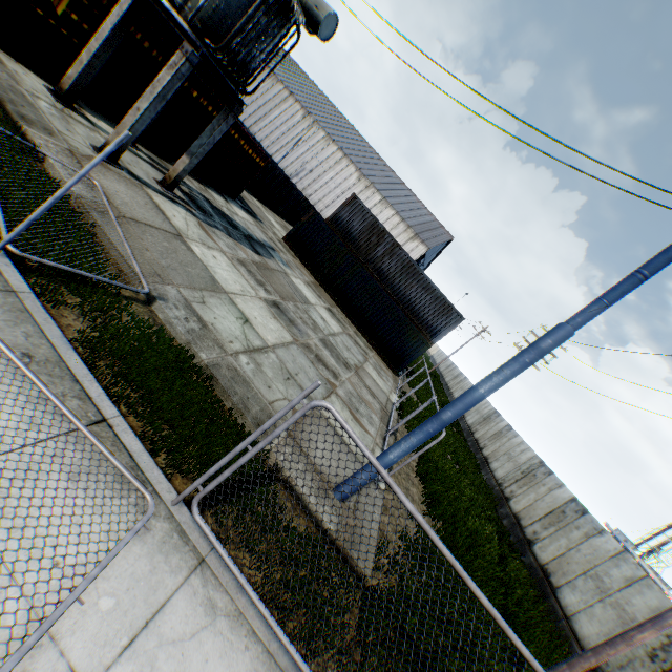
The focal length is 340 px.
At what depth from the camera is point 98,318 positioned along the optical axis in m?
4.88

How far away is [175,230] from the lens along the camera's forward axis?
9234mm

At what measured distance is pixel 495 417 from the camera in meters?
28.9

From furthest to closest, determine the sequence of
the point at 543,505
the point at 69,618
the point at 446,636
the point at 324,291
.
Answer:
the point at 324,291
the point at 543,505
the point at 446,636
the point at 69,618

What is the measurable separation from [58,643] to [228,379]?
4.16 meters

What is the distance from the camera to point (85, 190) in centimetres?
683

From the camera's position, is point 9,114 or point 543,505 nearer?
point 9,114

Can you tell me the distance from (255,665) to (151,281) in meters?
6.02

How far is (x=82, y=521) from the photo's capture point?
296 cm

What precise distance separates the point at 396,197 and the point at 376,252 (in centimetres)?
3186

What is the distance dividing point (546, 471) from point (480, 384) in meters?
16.7

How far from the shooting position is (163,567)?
10.6 ft

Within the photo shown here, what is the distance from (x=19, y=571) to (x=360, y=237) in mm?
24472

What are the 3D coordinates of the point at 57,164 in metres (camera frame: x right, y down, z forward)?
(-5.54, -3.41, 6.68)

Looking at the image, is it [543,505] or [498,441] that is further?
[498,441]

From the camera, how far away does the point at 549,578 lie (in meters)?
13.0

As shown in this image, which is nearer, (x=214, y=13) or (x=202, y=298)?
(x=202, y=298)

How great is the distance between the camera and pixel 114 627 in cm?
265

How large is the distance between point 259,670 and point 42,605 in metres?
2.10

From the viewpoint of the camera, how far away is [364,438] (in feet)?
32.4

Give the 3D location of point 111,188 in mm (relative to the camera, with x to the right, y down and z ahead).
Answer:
(-5254, -3458, 7875)

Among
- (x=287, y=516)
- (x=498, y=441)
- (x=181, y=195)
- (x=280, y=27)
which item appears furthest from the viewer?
(x=498, y=441)

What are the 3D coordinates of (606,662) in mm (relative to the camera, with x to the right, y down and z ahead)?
(7714, 9301, 9586)
